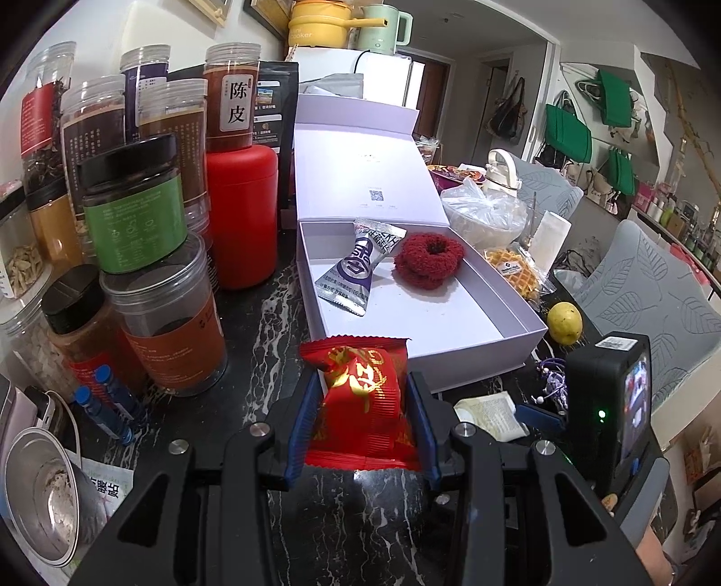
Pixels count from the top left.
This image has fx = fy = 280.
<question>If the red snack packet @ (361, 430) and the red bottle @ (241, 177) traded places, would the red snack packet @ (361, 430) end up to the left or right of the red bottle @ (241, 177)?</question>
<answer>left</answer>
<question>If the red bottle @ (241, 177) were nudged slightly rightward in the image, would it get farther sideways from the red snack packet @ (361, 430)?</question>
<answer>no</answer>
